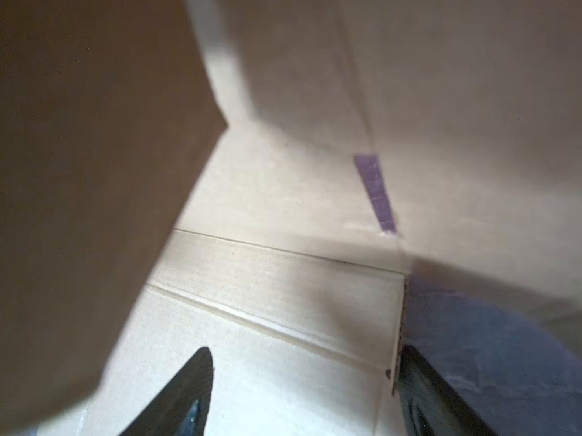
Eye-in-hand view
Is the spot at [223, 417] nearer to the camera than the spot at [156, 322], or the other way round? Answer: spot at [223, 417]
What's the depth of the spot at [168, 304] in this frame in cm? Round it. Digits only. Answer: 18
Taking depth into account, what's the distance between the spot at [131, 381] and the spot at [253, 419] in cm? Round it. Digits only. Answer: 10
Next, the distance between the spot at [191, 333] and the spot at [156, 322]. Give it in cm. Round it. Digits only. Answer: 3
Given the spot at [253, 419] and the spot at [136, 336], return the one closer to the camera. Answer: spot at [253, 419]
